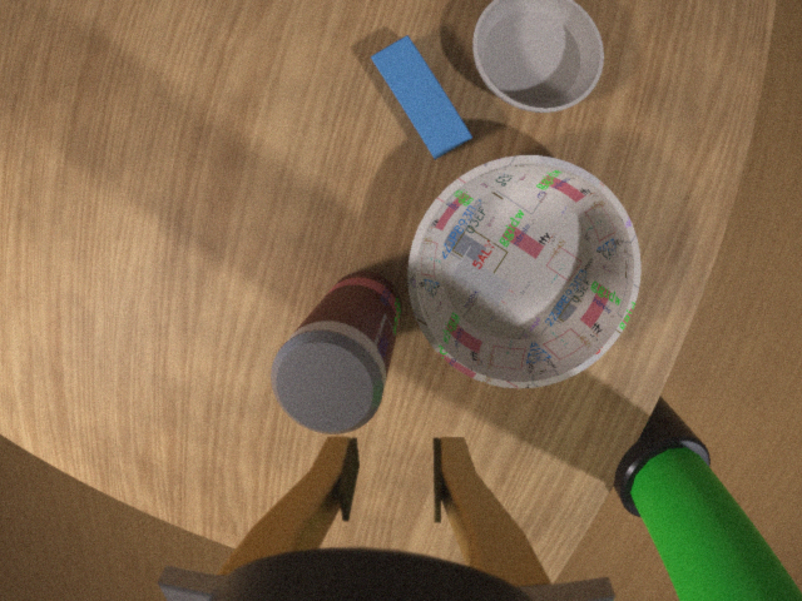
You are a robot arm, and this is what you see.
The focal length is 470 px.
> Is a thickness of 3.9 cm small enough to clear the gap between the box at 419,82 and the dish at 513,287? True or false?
false
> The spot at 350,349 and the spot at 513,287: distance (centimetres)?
15.8
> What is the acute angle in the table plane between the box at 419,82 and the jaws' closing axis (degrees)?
60
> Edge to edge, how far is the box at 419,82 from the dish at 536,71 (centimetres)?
2.5
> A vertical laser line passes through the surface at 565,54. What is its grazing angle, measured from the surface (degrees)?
90
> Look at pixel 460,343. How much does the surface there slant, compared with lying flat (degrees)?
67
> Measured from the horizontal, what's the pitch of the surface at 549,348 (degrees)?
60
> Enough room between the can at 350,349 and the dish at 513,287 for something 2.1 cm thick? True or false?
false
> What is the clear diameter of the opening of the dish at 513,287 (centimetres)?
14.0
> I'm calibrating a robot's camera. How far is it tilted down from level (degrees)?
74
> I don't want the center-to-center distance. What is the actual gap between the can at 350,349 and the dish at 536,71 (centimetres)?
14.2
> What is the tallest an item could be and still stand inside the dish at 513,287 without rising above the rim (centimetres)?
3.8
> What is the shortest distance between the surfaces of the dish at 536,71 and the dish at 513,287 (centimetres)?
3.1
